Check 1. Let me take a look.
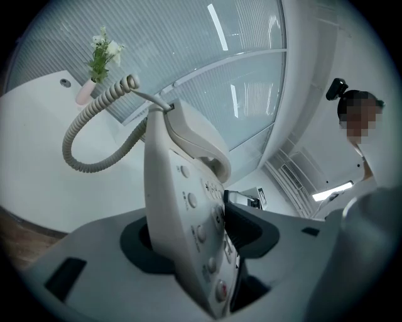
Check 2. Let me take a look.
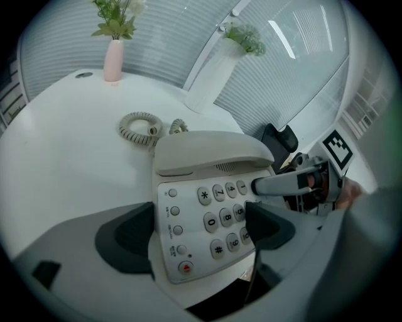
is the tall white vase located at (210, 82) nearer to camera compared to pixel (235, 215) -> no
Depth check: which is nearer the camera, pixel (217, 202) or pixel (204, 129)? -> pixel (217, 202)
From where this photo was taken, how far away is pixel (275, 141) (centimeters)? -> 80.7
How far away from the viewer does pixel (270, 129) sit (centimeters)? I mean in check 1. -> 150.8
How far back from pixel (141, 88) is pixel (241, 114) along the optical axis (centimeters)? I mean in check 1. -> 52.6
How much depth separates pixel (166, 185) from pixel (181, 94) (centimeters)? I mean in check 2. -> 22.6
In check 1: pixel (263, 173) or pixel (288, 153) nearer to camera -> pixel (288, 153)
